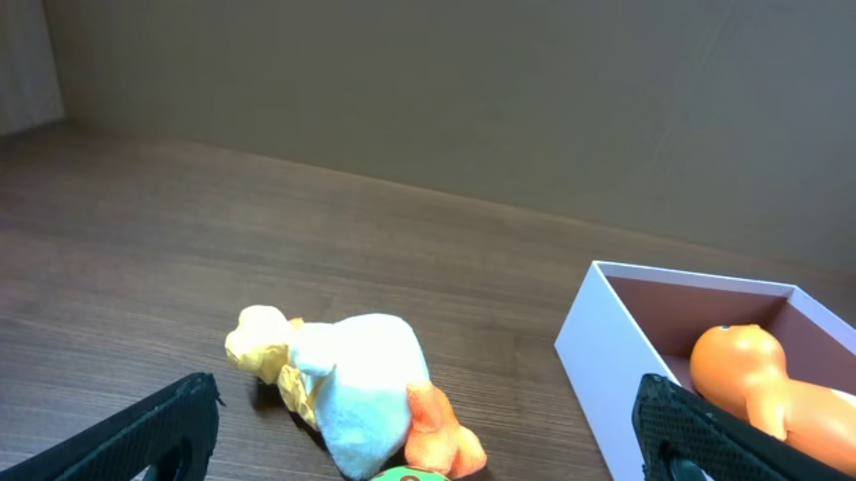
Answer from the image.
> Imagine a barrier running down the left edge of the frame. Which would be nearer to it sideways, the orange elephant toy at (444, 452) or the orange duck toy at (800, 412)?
the orange elephant toy
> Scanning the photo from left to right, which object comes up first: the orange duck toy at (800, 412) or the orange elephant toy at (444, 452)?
the orange elephant toy
